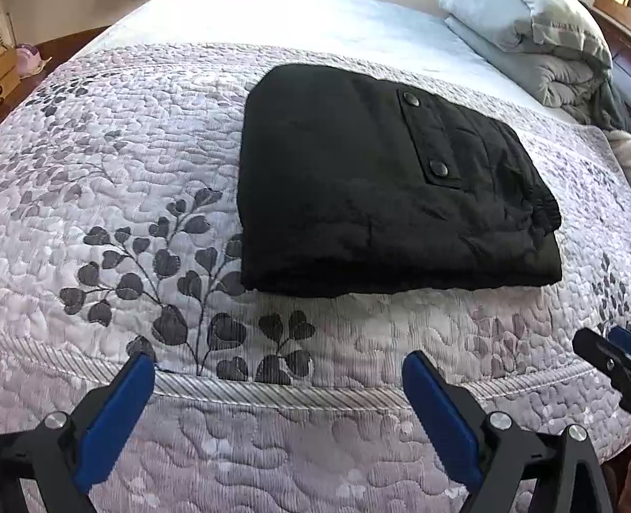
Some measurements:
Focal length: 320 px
<question>what is distance between point (x=361, y=456) and the quilted floral bedspread seen at (x=70, y=220)
A rough figure will do. Don't use digits.</question>
<answer>Three hundred six millimetres</answer>
<question>What is the distance between the camera and point (x=361, y=456)? A rough figure will do. Don't use digits.</question>
<answer>One hundred seventy-five millimetres</answer>
<question>In terms of distance from the camera, does point (x=386, y=493) exceed point (x=364, y=67)?</question>
<answer>No</answer>
